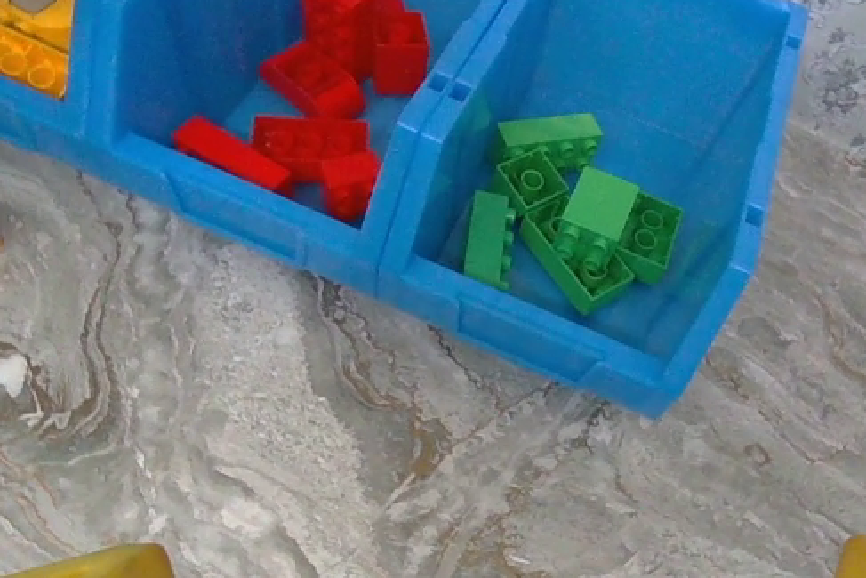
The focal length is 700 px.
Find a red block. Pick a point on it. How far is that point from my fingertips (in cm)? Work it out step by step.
Where the fingertips would meet: pixel (508, 575), depth ≈ 9.3 cm
Red block: pixel (200, 137), depth ≈ 36.7 cm
Ahead = object depth - fingertip depth = 36.7 - 9.3 = 27.4 cm
Right of the fingertips ≈ -16.0 cm
Down from the fingertips ≈ -12.8 cm
Straight-line distance = sqrt(ahead^2 + right^2 + down^2) = sqrt(27.4^2 + (-16.0)^2 + (-12.8)^2) = 34.2 cm
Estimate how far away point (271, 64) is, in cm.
41.7
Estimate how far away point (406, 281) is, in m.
0.331
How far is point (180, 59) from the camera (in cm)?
34.9
